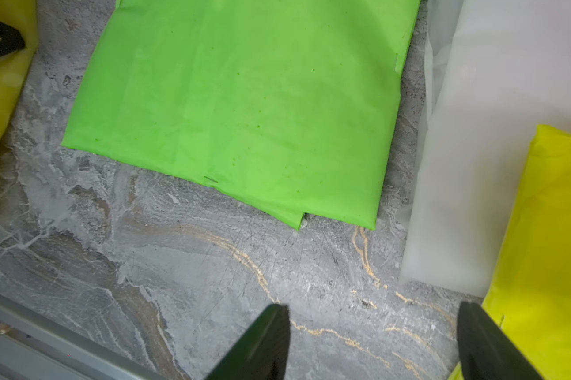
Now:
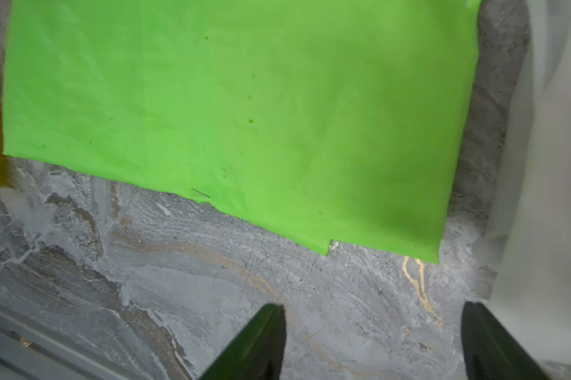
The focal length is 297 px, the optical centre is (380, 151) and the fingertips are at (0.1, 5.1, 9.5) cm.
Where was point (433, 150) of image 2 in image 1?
[373, 151]
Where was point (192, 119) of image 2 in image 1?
[217, 125]
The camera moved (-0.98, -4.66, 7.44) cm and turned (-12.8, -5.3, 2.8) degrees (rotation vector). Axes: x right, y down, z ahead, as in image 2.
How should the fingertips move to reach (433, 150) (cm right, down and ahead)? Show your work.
In image 1: (373, 151)
Lens distortion: small
Corrected for the turn = (373, 151) rotated by (12.8, 5.3, -2.8) degrees = (399, 83)
Shift in y = 83 - 150 = -67 px
Pixels from centre = 83 - 151 = -68 px
Depth = (focal length * move down - pixels from centre * move ahead) / shift = (297 * (-4.66) - (-68) * 7.44) / (-67) = (-1384.02 - (-505.92)) / (-67) = -878.1 / (-67) = 13.1 cm
Right of the camera = (x - centre x) * depth / focal length = (433 - 380) * 13.1 / 297 = 2.3 cm
Down from the camera = (y - centre y) * depth / focal length = (150 - 151) * 13.1 / 297 = 0.0 cm
Offset = (right, down, depth) - fingertips = (2.3, 0.0, 13.1) - (0.1, 5.1, 9.5) = (2.2, -5.1, 3.6) cm
Would the fingertips close on that exact spot? no
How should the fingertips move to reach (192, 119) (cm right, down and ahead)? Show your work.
In image 1: (217, 125)
Lens distortion: small
Corrected for the turn = (217, 125) rotated by (12.8, 5.3, -2.8) degrees = (243, 66)
Shift in y = 66 - 119 = -53 px
Pixels from centre = 66 - 151 = -85 px
Depth = (focal length * move down - pixels from centre * move ahead) / shift = (297 * (-4.66) - (-85) * 7.44) / (-53) = (-1384.02 - (-632.4)) / (-53) = -751.62 / (-53) = 14.2 cm
Right of the camera = (x - centre x) * depth / focal length = (192 - 380) * 14.2 / 297 = -9.0 cm
Down from the camera = (y - centre y) * depth / focal length = (119 - 151) * 14.2 / 297 = -1.5 cm
Offset = (right, down, depth) - fingertips = (-9.0, -1.5, 14.2) - (0.1, 5.1, 9.5) = (-9.1, -6.6, 4.7) cm
Would the fingertips close on that exact spot? no
